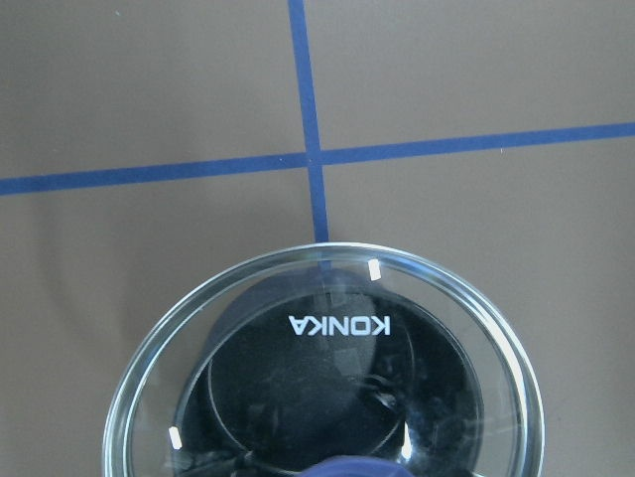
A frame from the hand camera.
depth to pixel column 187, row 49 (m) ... 0.32
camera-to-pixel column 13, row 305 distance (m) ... 0.33
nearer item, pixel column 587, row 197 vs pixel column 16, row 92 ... pixel column 16, row 92
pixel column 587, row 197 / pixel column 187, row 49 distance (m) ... 0.34
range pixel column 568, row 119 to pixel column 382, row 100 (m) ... 0.16
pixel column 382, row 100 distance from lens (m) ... 0.35
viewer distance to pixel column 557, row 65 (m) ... 0.36
